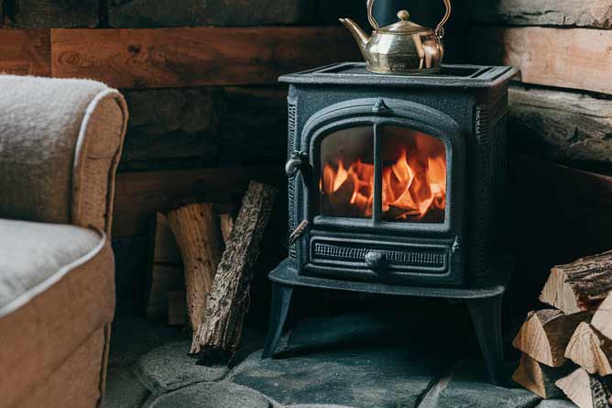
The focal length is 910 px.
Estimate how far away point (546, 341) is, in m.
2.074
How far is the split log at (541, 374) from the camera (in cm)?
212.1
